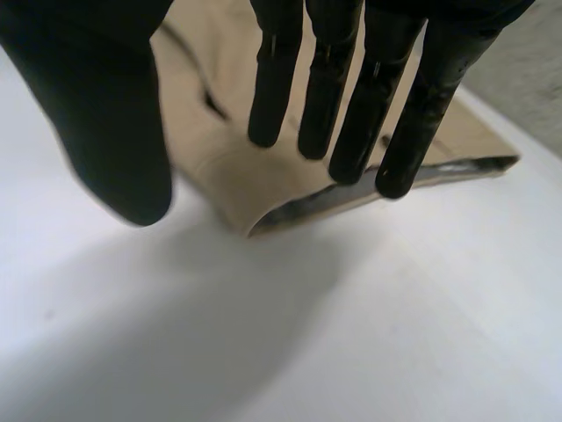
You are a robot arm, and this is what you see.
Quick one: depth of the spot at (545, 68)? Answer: 562 mm
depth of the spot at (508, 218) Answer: 315 mm
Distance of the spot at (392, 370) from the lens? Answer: 161 mm
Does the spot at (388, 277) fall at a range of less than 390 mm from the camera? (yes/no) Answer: Yes
